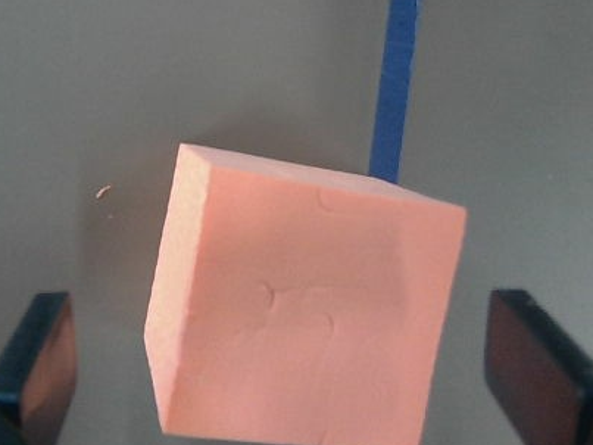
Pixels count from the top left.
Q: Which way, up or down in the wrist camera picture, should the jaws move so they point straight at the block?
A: Up
